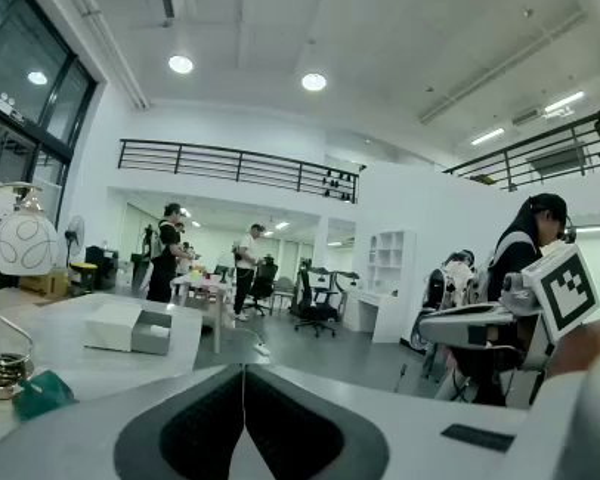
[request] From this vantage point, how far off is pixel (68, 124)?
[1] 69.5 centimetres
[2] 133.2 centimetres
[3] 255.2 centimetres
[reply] 3
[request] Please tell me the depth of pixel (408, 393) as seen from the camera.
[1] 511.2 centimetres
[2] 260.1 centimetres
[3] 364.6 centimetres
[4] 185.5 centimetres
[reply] 4
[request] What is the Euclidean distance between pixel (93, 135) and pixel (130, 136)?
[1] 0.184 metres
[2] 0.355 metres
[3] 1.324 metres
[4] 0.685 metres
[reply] 3
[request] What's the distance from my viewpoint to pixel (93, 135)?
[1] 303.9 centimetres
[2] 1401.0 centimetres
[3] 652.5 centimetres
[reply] 1
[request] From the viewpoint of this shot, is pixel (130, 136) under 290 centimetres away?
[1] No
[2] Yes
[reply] 1
